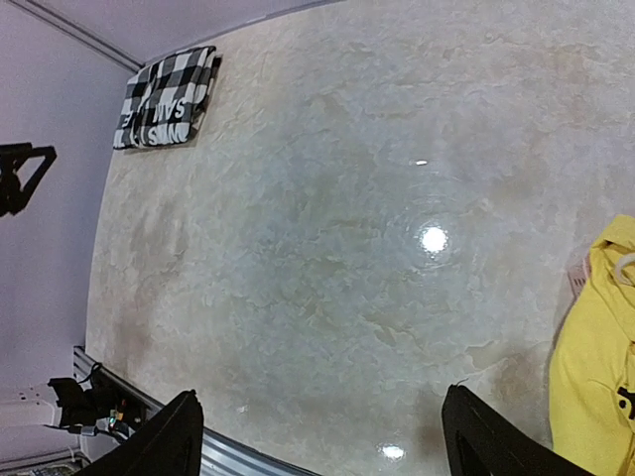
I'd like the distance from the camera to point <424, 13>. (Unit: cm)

40.2

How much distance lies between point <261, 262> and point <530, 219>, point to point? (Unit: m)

0.334

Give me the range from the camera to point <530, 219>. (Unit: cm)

31.4

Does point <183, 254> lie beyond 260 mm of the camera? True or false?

true

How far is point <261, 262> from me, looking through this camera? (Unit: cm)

44.7

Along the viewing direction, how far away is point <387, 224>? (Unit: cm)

38.2

